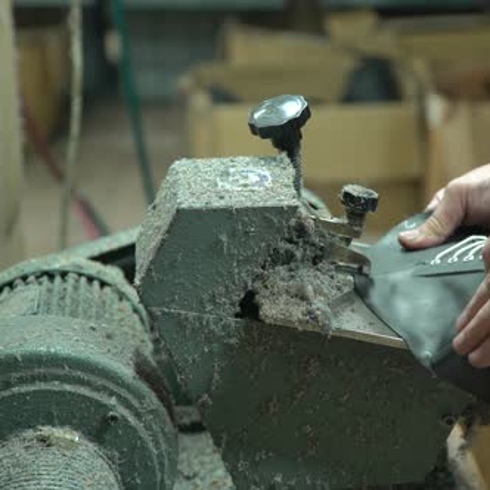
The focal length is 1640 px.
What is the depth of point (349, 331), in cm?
125.1
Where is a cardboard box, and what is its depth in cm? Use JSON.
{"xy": [325, 133], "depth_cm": 314.1}
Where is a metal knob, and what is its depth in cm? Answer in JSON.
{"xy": [282, 127], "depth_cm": 126.3}
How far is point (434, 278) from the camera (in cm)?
131.3
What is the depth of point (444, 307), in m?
1.28
